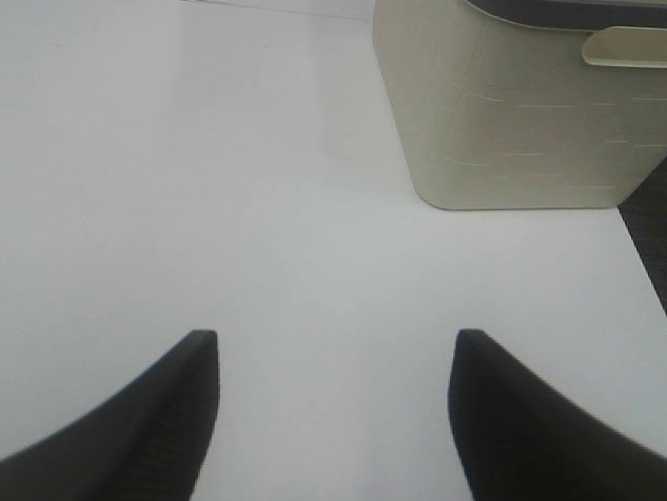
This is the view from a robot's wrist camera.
what is distance of the beige bin at <517, 112> to the camera
[centimeters] around 38.4 cm
What distance separates the spot at pixel <13, 13> from the camera? [centimeters] around 60.3 cm
Estimate the camera's range to the spot at pixel <246, 238>. [centimeters] around 43.8 cm
For the log: distance between the spot at pixel <246, 238> and the beige bin at <517, 112>? [centimeters] around 23.1 cm
